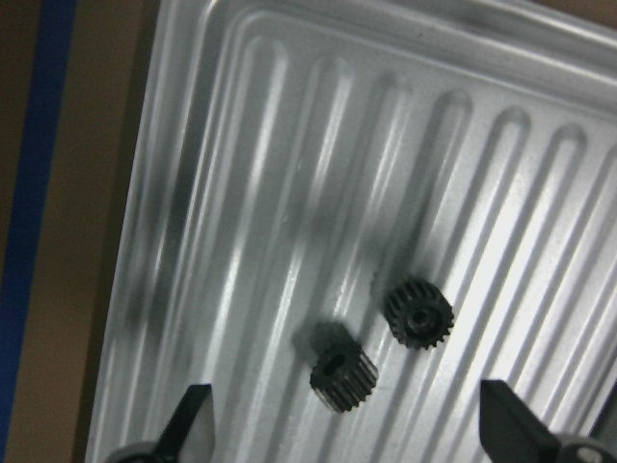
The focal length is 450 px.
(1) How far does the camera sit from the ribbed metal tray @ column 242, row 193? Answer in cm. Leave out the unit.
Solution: 15
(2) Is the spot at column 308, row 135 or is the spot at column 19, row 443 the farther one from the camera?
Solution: spot at column 19, row 443
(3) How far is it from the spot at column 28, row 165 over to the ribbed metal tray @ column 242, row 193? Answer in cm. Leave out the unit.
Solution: 7
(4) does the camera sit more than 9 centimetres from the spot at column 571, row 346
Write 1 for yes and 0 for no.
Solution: 1
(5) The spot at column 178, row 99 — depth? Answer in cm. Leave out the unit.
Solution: 14
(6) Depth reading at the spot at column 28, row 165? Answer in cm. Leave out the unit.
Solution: 14
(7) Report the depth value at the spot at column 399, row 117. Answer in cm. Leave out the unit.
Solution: 14
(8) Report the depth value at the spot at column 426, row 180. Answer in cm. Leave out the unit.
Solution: 15
